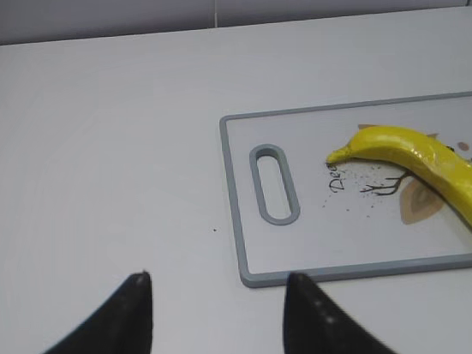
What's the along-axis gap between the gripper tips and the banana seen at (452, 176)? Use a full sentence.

The approach depth from the fingertips to the banana seen at (452, 176) is about 27.5 cm.

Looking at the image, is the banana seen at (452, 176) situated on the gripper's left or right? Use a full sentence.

In this image, the banana seen at (452, 176) sits on the gripper's right.

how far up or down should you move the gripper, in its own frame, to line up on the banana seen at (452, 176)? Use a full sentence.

The gripper's vertical error to the banana seen at (452, 176), expressed in its own frame, is 5.0 cm down.

